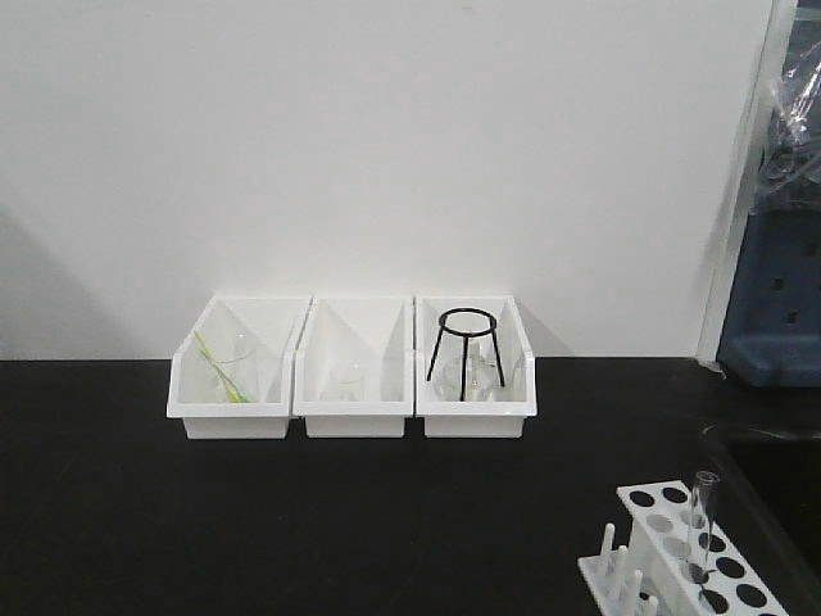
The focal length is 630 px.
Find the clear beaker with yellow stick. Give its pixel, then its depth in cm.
(235, 367), 99.4 cm
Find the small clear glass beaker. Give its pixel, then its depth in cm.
(348, 375), 97.2 cm
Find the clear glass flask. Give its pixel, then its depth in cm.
(480, 374), 91.3 cm
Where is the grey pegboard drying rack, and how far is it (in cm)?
(771, 334), 98.2 cm
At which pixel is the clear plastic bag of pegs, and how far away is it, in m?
(788, 184), 0.823 m
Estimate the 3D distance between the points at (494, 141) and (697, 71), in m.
0.288
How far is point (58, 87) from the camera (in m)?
0.861
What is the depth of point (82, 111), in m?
0.875
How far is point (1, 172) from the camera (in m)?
0.903
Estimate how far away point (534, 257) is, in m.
0.966
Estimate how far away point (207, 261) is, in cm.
96.4
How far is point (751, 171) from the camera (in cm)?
89.4
